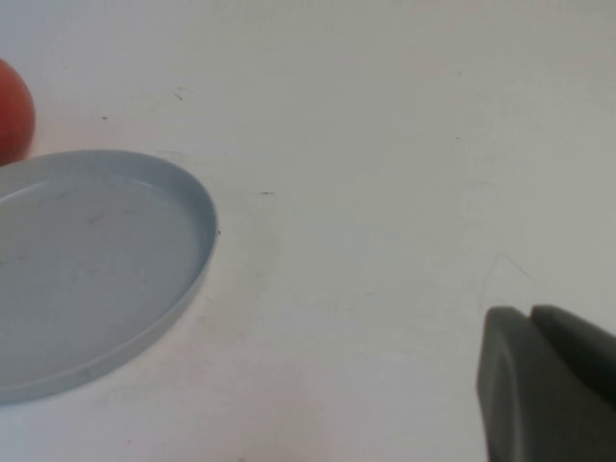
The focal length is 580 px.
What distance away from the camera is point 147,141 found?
0.41 meters

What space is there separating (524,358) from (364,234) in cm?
24.3

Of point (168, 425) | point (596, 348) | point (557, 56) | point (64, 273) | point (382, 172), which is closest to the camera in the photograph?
point (596, 348)

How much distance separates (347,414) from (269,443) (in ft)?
0.12

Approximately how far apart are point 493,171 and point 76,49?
0.37m

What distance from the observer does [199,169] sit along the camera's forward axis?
383 millimetres

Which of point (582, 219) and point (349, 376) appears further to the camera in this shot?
point (582, 219)

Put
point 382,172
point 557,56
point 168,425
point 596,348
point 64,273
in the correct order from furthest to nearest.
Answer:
point 557,56 > point 382,172 > point 64,273 > point 168,425 > point 596,348

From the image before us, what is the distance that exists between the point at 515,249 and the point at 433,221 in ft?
0.16

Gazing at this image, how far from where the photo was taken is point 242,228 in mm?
340

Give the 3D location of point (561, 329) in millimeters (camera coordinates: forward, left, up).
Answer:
(103, -46, -16)

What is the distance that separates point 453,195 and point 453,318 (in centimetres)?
10.0

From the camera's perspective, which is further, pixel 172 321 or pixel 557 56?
pixel 557 56

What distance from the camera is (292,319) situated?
0.29 meters

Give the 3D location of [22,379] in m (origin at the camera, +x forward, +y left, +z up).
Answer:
(0.263, 0.125, -0.064)

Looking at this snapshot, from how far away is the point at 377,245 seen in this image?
0.33 m

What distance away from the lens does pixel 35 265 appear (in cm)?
31.8

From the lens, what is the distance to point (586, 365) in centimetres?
9.2

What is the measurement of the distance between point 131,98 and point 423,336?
11.87 inches

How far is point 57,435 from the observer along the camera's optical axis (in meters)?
0.24

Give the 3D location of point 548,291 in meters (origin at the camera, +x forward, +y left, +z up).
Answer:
(0.301, -0.128, -0.028)

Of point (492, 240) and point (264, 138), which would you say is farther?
point (264, 138)

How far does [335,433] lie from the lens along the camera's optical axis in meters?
0.24
